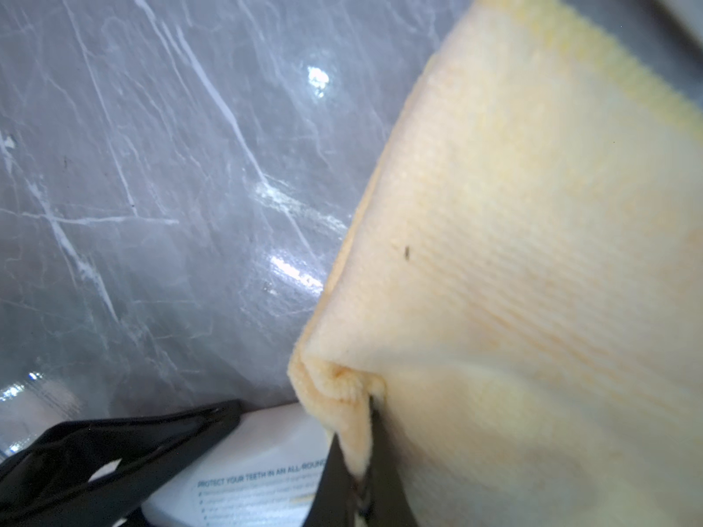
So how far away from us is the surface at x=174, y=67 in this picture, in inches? 4.0 in.
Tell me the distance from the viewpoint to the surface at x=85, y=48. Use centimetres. 11.1 cm.
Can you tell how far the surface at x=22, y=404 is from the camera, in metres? 0.192 m.
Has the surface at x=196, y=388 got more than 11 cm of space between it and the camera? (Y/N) Y.
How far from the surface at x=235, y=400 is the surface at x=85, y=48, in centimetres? 14.0 cm.
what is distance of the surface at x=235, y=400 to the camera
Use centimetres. 13.2 cm.
